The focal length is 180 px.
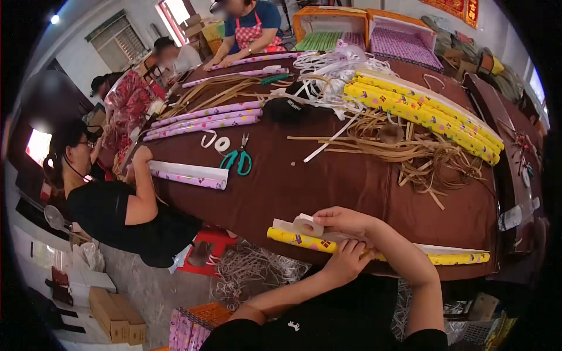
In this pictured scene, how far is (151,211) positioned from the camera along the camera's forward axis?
50.1cm

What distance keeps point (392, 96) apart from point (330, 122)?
9.64 inches

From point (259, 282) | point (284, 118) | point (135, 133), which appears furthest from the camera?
point (259, 282)

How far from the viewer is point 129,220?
0.420 metres

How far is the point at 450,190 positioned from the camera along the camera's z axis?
1.165 ft

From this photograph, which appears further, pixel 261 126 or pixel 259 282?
pixel 259 282

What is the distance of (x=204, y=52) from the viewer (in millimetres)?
3104

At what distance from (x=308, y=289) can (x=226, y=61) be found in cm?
115.4

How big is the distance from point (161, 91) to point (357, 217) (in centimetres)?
130.9

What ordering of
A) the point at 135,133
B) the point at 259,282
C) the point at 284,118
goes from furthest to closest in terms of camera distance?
the point at 259,282
the point at 135,133
the point at 284,118

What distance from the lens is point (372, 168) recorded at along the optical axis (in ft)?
1.497

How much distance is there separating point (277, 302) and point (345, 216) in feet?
0.795

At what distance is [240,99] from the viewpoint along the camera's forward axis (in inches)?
27.31

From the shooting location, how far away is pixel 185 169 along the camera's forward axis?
576 millimetres

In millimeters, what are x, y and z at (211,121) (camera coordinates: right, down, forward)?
(-273, -215, 654)

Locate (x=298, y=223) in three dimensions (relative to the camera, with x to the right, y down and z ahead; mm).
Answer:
(41, 107, 399)

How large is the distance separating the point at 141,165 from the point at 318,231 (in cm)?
66.7

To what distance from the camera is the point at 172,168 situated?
0.596m

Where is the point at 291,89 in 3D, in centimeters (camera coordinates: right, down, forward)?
(3.8, -31.2, 59.3)

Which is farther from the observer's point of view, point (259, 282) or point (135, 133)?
point (259, 282)

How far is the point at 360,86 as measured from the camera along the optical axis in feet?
1.729

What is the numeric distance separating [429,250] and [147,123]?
136.2cm
